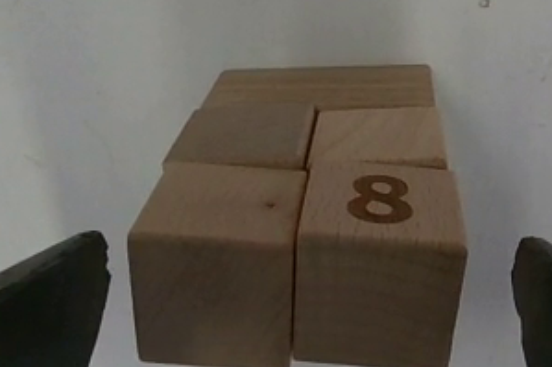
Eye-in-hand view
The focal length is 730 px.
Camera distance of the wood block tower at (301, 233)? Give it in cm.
12.8 cm
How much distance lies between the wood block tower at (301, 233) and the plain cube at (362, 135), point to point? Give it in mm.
43 mm
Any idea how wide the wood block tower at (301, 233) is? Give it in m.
0.060 m
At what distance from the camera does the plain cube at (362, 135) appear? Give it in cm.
16.5 cm
